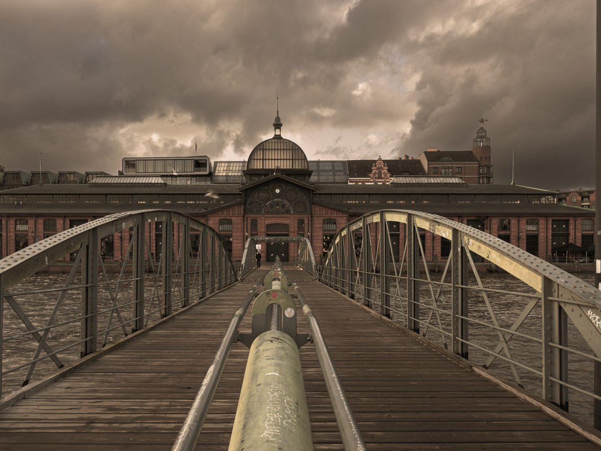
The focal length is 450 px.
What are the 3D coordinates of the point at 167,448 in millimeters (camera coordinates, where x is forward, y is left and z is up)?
(3202, 973, -1630)

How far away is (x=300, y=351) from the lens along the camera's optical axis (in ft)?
23.1

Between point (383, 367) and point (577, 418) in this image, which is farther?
point (383, 367)

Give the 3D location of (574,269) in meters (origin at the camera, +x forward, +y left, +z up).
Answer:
(42.56, -24.92, -3.99)

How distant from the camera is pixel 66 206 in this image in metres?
46.9

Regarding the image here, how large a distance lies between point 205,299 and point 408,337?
7.33 metres

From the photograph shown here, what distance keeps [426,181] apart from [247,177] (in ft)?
71.7

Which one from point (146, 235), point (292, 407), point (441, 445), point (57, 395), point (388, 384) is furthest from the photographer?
point (146, 235)

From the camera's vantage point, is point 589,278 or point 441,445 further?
point 589,278

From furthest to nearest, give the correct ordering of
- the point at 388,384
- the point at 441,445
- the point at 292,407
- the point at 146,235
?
the point at 146,235
the point at 388,384
the point at 441,445
the point at 292,407

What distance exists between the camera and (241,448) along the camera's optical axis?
1167 mm

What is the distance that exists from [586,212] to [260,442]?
5346cm

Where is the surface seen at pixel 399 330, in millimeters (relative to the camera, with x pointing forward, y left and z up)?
(8322, -1806, -1931)

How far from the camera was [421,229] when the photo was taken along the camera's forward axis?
1960 inches

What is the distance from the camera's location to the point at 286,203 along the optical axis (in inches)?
1756

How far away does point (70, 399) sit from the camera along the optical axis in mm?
4090

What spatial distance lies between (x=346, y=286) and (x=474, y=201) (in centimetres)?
3799

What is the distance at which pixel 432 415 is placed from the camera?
4.04m

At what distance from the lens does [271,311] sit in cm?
321

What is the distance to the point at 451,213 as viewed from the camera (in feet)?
149

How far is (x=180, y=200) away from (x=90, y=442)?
47188 mm

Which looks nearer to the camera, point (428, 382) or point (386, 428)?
point (386, 428)

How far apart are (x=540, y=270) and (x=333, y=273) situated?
50.0 feet
